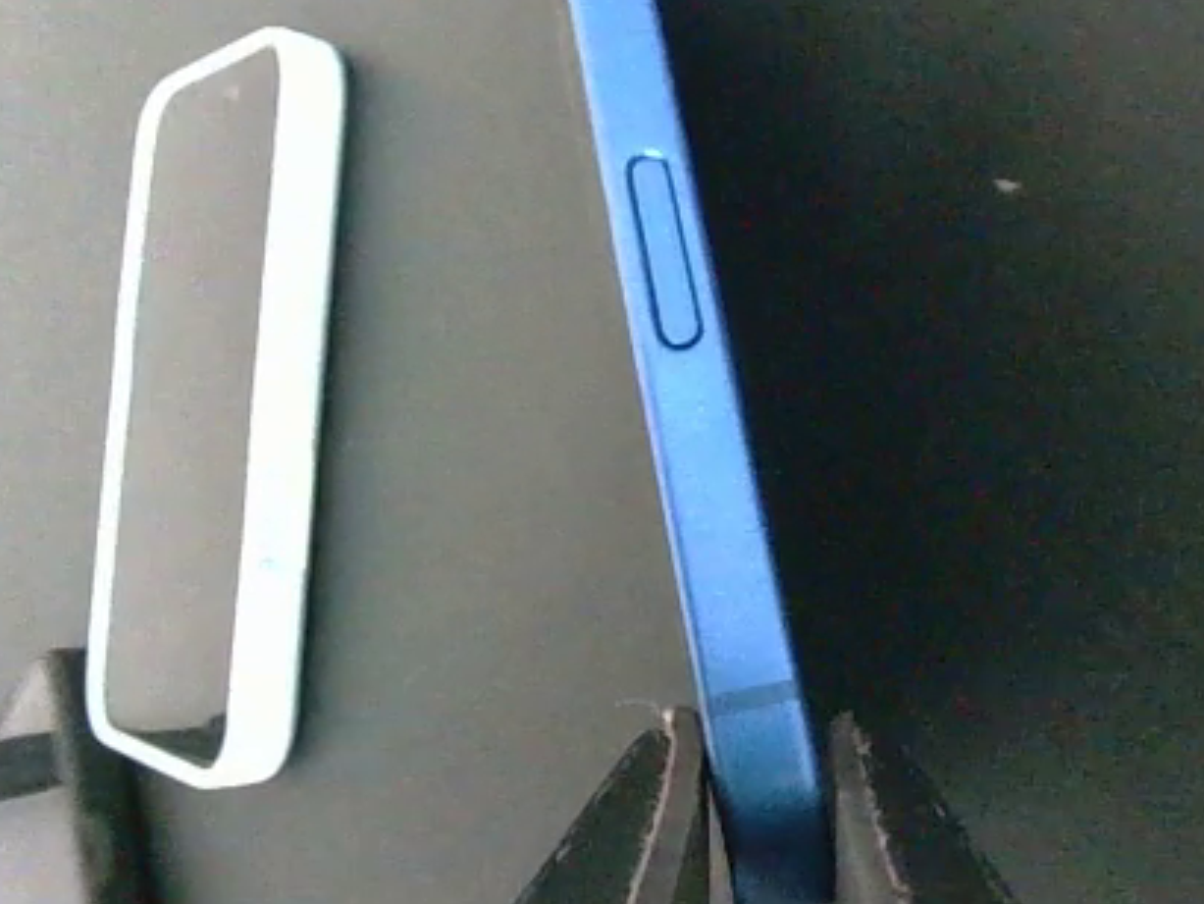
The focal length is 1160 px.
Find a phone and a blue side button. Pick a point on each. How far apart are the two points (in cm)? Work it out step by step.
Phone: pixel (766, 770), depth ≈ 8.1 cm
Blue side button: pixel (654, 201), depth ≈ 8.8 cm
Offset across the image ≈ 4.2 cm
Depth offset = 8.8 − 8.1 = 0.7 cm
Distance = √(offset across the image² + depth offset²) = √(4.2² + 0.7²) = 4.3 cm
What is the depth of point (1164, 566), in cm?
11.6
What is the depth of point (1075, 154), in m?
0.126
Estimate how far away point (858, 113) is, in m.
0.147
